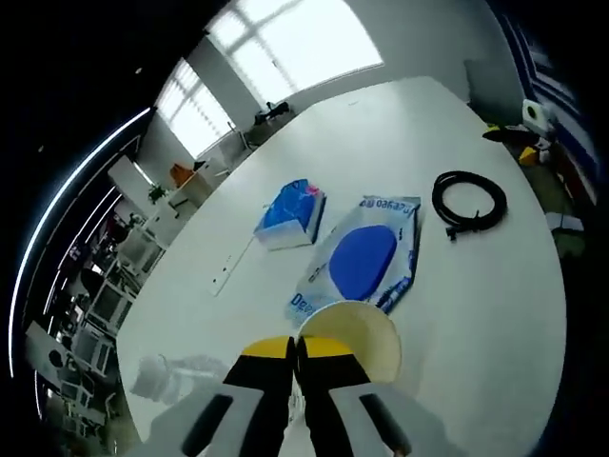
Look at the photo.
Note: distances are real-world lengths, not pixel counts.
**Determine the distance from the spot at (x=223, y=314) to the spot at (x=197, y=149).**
401.5cm

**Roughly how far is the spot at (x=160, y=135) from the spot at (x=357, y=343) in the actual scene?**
495.2cm

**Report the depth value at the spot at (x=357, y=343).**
11.6cm

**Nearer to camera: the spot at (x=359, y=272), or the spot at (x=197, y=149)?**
The spot at (x=359, y=272)

